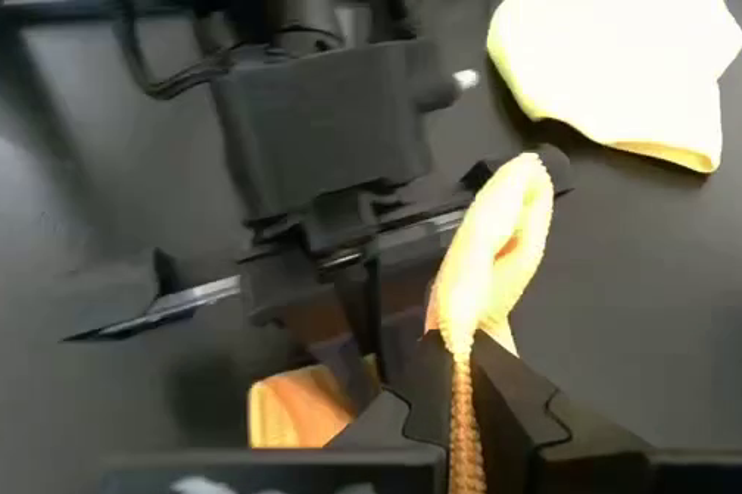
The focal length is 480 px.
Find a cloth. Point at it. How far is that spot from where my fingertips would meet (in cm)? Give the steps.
Where the fingertips would meet: pixel (453, 347), depth ~ 10.9 cm
Cloth: pixel (613, 65), depth ~ 32.7 cm
Ahead = object depth - fingertip depth = 32.7 - 10.9 = 21.8 cm
Right of the fingertips ~ 13.2 cm
Down from the fingertips ~ -15.7 cm
Straight-line distance = sqrt(ahead**2 + right**2 + down**2) = sqrt(21.8**2 + 13.2**2 + (-15.7)**2) = 29.9 cm
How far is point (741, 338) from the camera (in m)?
0.221
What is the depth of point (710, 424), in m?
0.196
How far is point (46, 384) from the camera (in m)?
0.200
